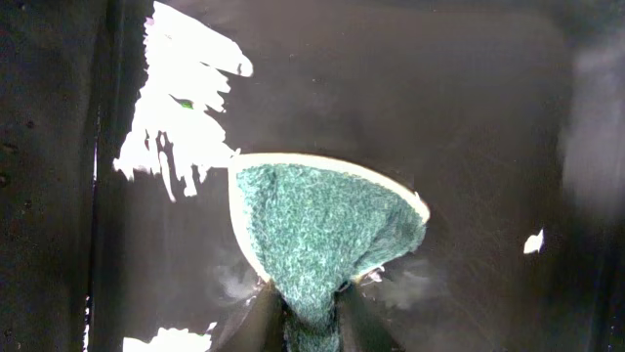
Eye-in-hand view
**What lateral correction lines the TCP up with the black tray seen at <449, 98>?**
Right: 4.5 cm

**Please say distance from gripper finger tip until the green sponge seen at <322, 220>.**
2.4 cm

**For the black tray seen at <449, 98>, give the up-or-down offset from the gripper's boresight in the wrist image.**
Up: 5.0 cm

